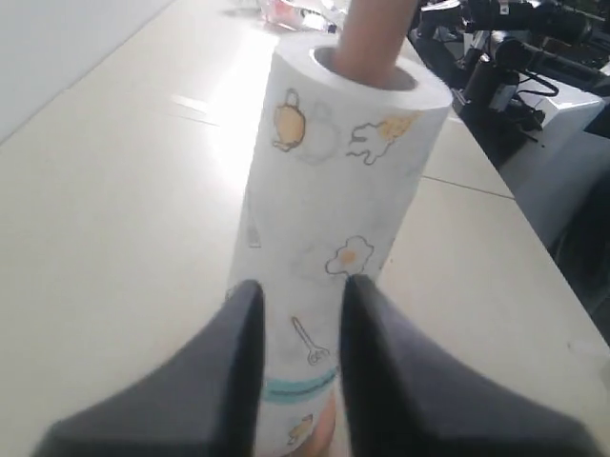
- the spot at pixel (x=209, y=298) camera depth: 42.0 cm
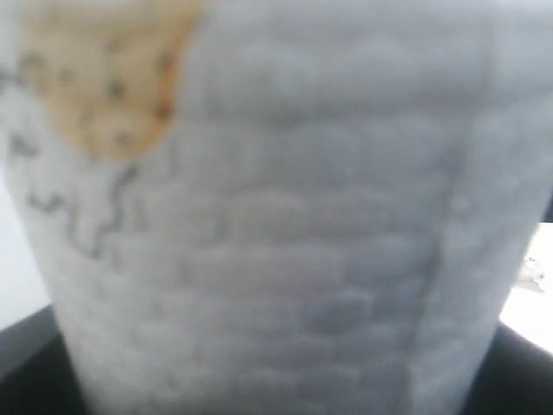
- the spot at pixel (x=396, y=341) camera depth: 6.1 cm
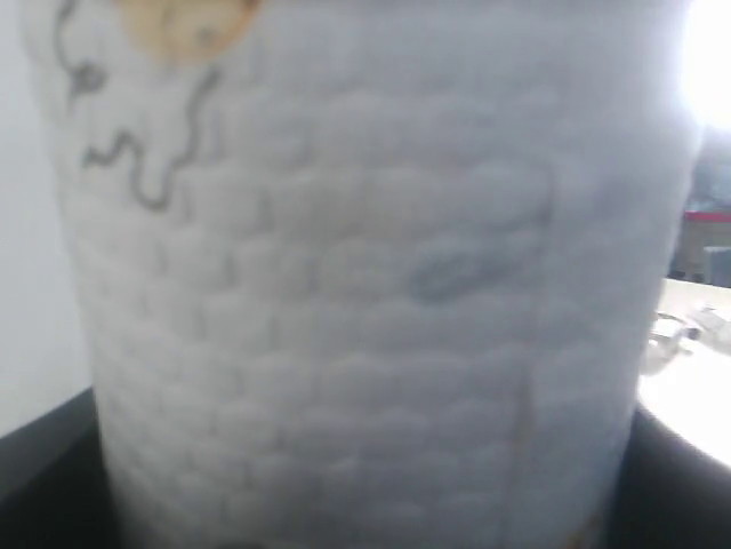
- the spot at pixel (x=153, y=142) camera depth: 5.1 cm
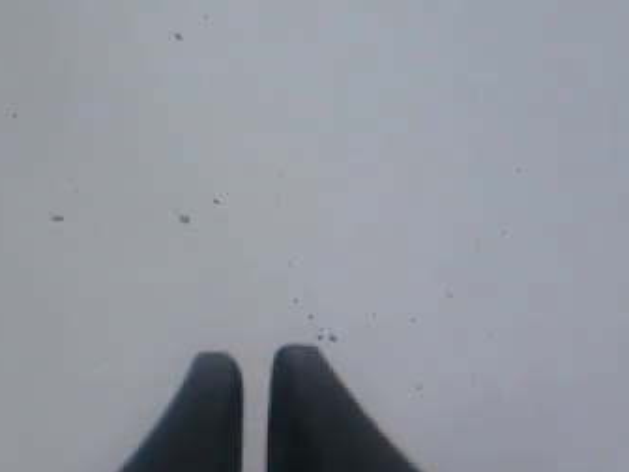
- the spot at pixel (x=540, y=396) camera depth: 66.8 cm
